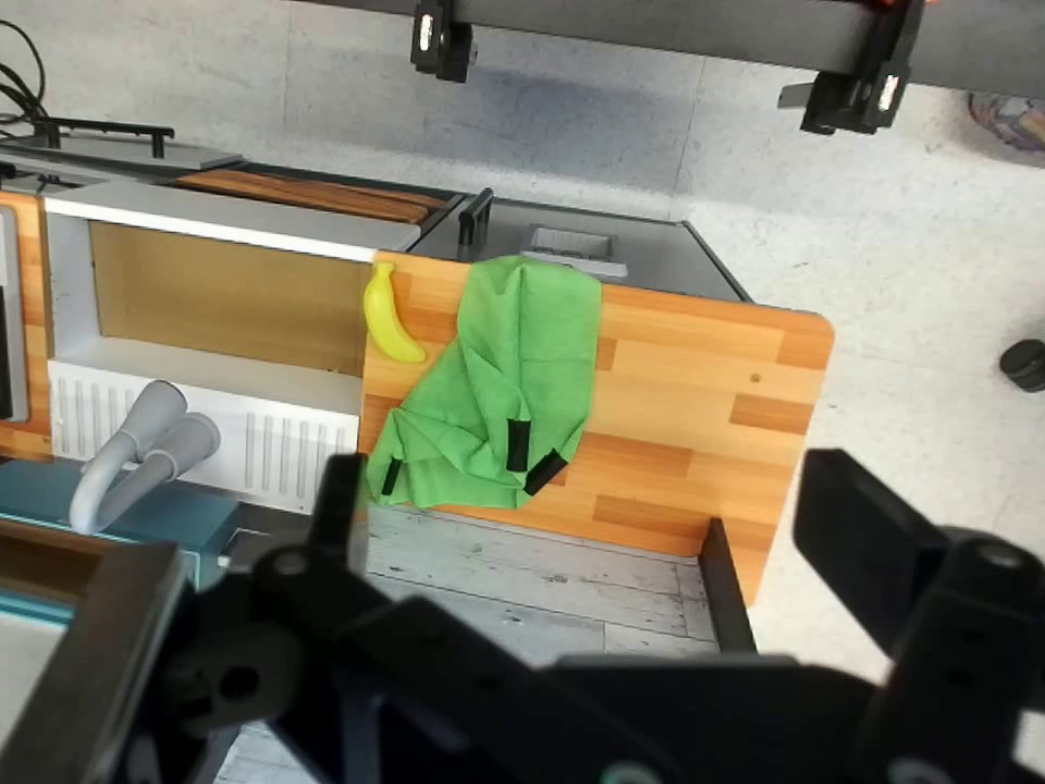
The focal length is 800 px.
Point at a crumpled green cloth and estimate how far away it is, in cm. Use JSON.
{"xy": [517, 358], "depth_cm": 68.2}
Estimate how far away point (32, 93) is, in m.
1.287
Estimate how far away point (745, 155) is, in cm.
113.9
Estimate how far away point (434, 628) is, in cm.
9.2
